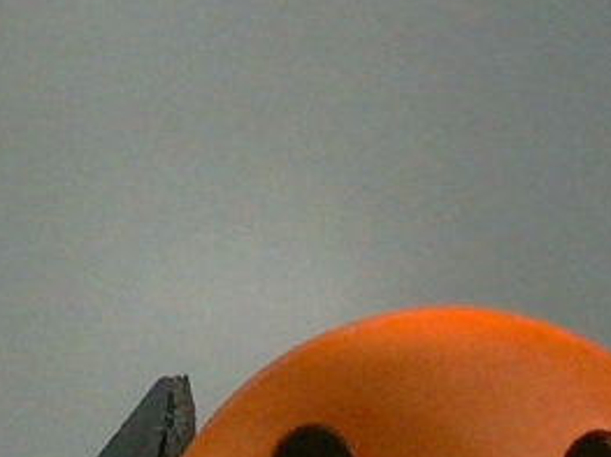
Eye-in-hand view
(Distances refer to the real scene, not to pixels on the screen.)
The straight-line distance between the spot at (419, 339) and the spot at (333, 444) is 0.01 metres.
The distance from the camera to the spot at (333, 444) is 0.07 metres.
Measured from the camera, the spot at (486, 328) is 0.07 metres away.
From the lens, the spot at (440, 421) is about 0.07 metres away.
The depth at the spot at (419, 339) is 0.07 metres.
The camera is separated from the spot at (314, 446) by 0.07 metres.
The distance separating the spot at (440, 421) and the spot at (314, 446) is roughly 0.01 metres.
